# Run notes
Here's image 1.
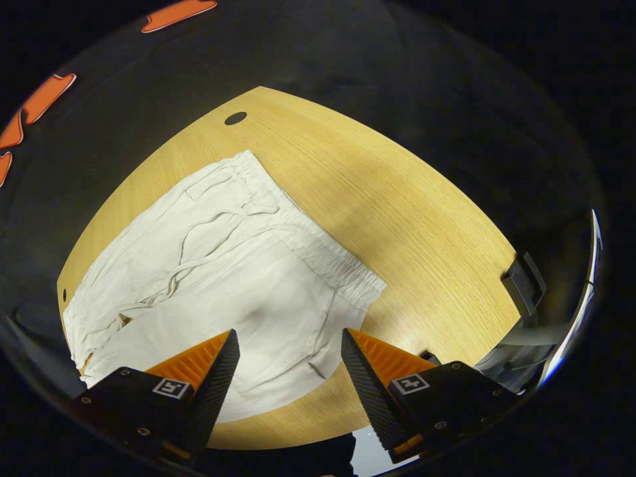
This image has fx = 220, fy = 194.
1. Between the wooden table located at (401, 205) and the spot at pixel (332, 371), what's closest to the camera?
The spot at pixel (332, 371)
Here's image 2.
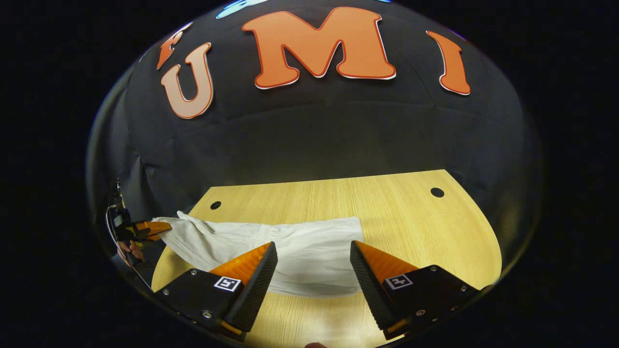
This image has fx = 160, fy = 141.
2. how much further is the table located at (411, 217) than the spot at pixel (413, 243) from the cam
6.8 centimetres
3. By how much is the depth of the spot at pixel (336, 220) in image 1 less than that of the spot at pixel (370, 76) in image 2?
4.7 centimetres
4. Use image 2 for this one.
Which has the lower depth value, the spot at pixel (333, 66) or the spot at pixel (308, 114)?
The spot at pixel (333, 66)
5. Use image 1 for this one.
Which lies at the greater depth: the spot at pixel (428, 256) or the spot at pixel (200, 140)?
The spot at pixel (200, 140)
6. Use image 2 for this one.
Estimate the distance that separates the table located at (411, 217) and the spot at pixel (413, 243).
9.3 centimetres
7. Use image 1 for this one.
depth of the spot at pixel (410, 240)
21.5 centimetres
